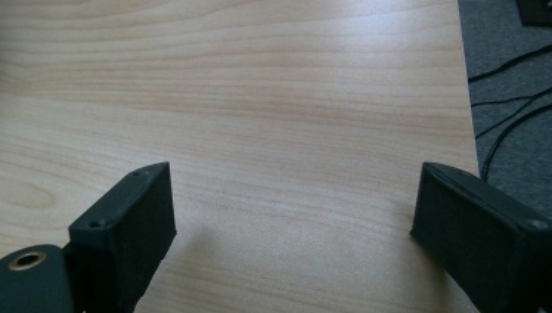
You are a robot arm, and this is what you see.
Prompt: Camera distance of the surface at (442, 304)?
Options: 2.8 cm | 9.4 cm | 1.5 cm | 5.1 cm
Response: 9.4 cm

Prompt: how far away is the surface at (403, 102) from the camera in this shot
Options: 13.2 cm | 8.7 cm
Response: 13.2 cm

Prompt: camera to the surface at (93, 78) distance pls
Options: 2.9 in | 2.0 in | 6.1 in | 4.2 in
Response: 6.1 in

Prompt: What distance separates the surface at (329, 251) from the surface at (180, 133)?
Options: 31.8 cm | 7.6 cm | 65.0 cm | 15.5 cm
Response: 7.6 cm

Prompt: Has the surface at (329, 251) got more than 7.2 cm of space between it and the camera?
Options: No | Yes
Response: Yes

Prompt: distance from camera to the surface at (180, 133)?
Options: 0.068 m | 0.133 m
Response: 0.133 m

